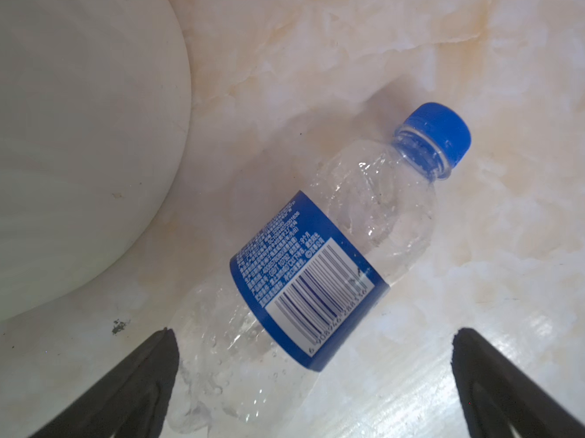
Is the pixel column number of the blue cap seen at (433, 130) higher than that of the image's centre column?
Yes

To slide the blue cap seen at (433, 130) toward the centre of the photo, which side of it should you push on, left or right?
Right

